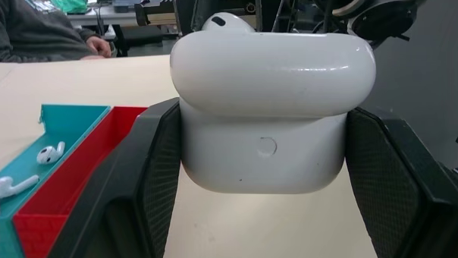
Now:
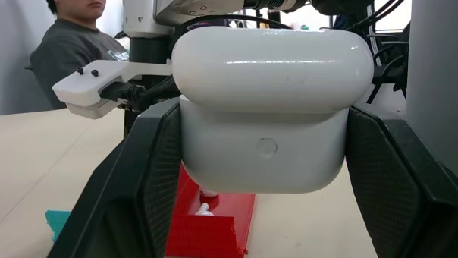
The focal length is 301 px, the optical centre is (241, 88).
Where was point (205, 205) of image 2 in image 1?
hidden
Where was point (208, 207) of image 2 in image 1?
hidden
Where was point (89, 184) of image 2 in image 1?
on the gripper
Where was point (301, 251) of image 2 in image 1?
[227, 234]
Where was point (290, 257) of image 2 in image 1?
[216, 241]
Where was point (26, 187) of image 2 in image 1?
out of view
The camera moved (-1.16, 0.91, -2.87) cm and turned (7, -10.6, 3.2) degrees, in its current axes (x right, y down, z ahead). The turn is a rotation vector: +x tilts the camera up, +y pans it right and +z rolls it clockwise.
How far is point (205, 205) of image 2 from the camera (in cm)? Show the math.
Same point in image 1: hidden, so can't triangulate
Estimated depth ≈ 30.4 cm
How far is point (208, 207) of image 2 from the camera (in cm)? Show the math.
Same point in image 1: hidden, so can't triangulate
Estimated depth ≈ 30.6 cm
